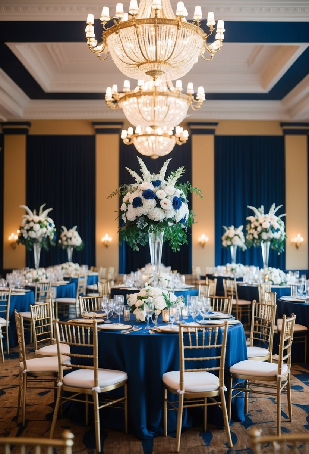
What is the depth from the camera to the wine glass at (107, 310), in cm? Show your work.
Opposite edges: (107, 296), (107, 323)
Real size across the view ≈ 27.3 cm
Size in pixels = 323 - 296 = 27 px
Focal length ≈ 460 px
Depth = focal length × real size / size in pixels = 460 × 27.3 / 27 = 465.1 cm
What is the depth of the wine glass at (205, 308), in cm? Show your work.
Opposite edges: (204, 296), (203, 320)
Real size across the view ≈ 23.4 cm
Size in pixels = √((204 - 203)² + (320 - 296)²) = 24 px
Depth = focal length × real size / size in pixels = 460 × 23.4 / 24 = 448.5 cm
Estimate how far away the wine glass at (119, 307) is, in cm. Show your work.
Opposite edges: (118, 295), (118, 323)
Real size across the view ≈ 28.7 cm
Size in pixels = 323 - 295 = 28 px
Depth = focal length × real size / size in pixels = 460 × 28.7 / 28 = 471.5 cm
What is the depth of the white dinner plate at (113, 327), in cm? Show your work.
Opposite edges: (97, 326), (132, 327)
Real size across the view ≈ 33.4 cm
Size in pixels = √((132 - 97)² + (327 - 326)²) = 35 px
Depth = focal length × real size / size in pixels = 460 × 33.4 / 35 = 439.0 cm
